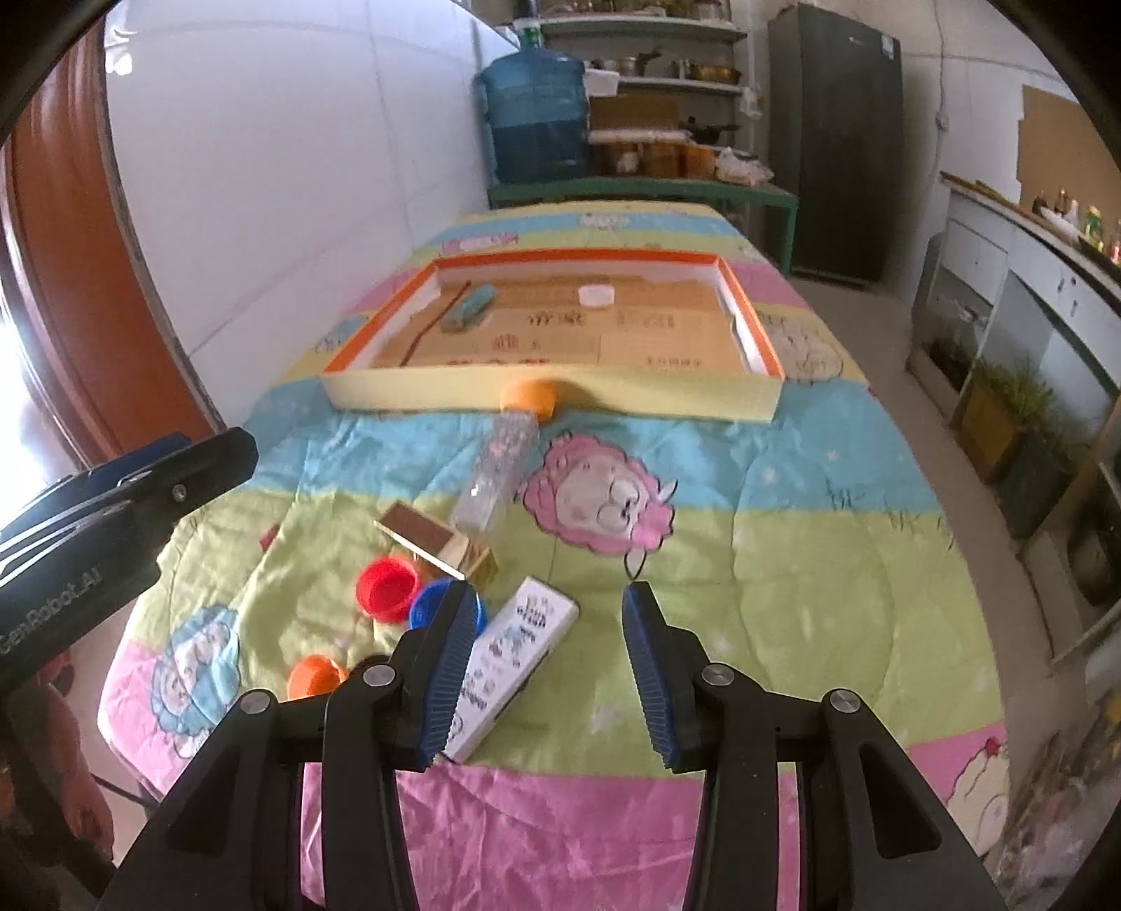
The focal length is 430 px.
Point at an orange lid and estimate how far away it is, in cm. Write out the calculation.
Pixel: (534, 396)
Edges: (503, 388), (555, 406)
Span in pixels = sqrt((555 - 503)^2 + (406 - 388)^2) = 55 px
Physical span: about 3.2 cm
Depth = focal length * physical span / span in pixels = 430 * 3.2 / 55 = 25.0 cm
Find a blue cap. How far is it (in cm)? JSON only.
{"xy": [418, 608], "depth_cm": 16.3}
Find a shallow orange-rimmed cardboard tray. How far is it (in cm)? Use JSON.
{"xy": [656, 352], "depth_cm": 29.4}
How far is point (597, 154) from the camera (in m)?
0.908
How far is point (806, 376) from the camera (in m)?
0.272
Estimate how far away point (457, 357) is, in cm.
31.1
